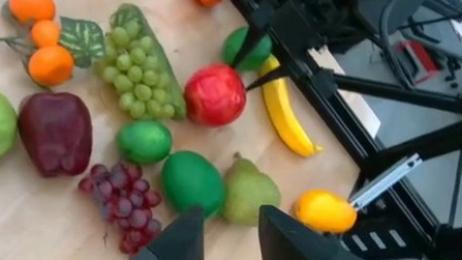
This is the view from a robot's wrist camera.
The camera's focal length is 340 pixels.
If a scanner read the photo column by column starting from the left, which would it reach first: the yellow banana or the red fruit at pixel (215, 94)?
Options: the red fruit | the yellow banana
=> the red fruit
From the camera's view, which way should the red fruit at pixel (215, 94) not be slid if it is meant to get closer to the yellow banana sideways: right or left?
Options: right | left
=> left
